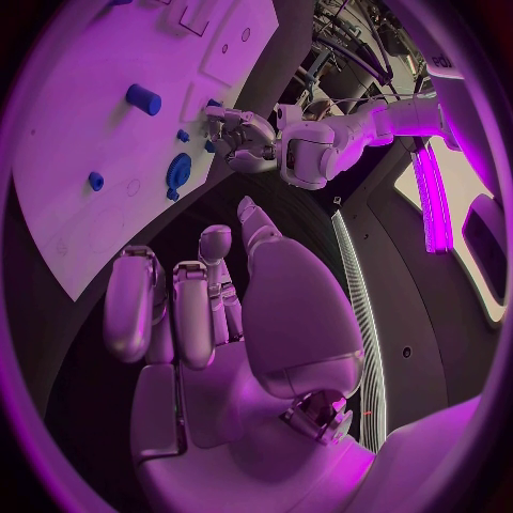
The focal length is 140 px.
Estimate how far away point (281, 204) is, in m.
1.59
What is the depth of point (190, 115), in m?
0.17
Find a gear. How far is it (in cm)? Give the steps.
Location: (180, 168)
Endpoints: (176, 188), (181, 154)
Size in pixels = √((181 − 176)² + (188 − 154)²) = 34 px
Actual size ≈ 5.4 cm
Distance = focal length × actual size ÷ size in pixels = 140 × 5.4 ÷ 34 = 22.2 cm
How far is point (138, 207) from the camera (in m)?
0.19
